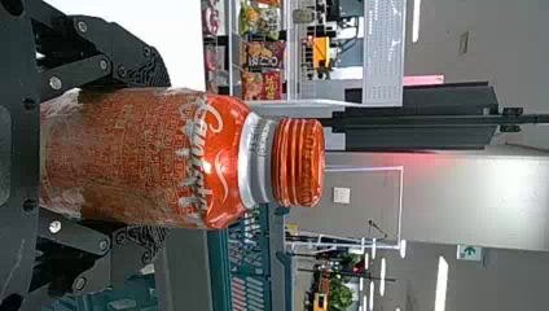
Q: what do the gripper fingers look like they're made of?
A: They look like black plastic with metal screws or pins.
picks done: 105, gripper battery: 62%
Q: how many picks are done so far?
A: 105 picks
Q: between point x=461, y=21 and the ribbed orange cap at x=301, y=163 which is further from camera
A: point x=461, y=21
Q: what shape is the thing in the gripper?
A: It's roughly cylindrical, narrowing to a neck at one end.
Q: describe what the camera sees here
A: A black gripper is holding an orange-red labelled bottle sideways in the frame, with shelves of colourful packets, teal crates and a grey wall behind it.
